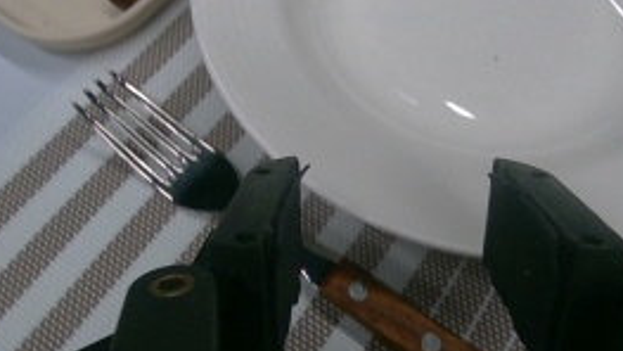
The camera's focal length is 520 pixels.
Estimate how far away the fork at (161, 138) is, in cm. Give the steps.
Real span ≈ 2.3 cm
Edges: (136, 171), (176, 121)
Apparent span = √((176 − 136)² + (171 − 121)²) = 64 px
Distance from the camera = focal length × real span ÷ apparent span = 520 × 2.3 ÷ 64 = 18.7 cm
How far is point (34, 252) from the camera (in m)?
0.172
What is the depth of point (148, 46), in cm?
20.3
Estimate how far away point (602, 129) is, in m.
0.180
